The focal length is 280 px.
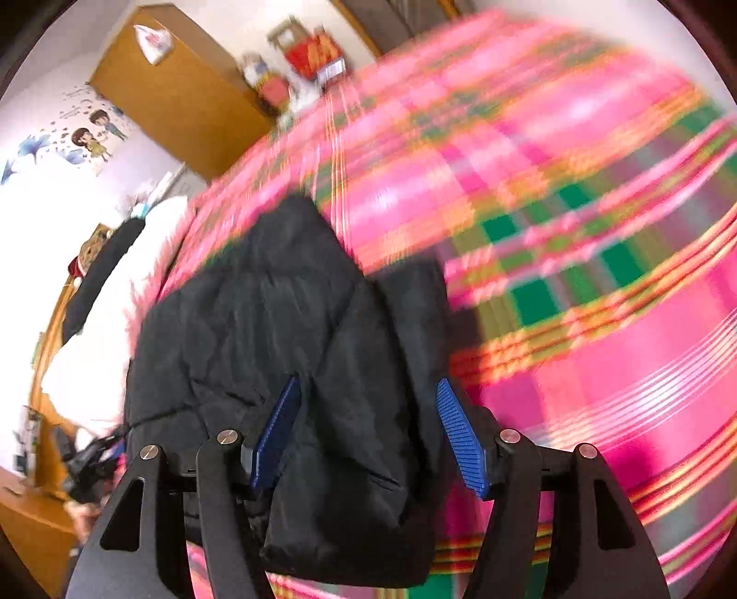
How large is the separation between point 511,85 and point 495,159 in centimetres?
17.8

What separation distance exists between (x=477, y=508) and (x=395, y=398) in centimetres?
10.2

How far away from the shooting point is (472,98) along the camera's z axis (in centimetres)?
31.0

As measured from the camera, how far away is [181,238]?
0.89m

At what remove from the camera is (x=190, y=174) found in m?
1.36

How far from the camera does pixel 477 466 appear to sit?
0.216ft

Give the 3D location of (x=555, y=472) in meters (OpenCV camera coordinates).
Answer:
(0.055, 0.048, 0.059)

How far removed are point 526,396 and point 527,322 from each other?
51 mm

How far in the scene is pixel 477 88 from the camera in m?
0.31

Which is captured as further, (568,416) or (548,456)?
(568,416)

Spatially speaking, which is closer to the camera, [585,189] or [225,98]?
[585,189]

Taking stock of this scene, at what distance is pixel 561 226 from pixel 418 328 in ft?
0.49

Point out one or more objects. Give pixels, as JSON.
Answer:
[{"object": "wooden wardrobe", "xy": [175, 92]}]

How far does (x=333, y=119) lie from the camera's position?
0.57 meters

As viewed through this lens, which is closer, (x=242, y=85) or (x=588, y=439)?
(x=588, y=439)

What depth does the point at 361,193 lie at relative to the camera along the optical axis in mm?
348

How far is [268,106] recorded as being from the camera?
69.21 inches

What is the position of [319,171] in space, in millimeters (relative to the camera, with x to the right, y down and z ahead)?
(-82, -242, 455)
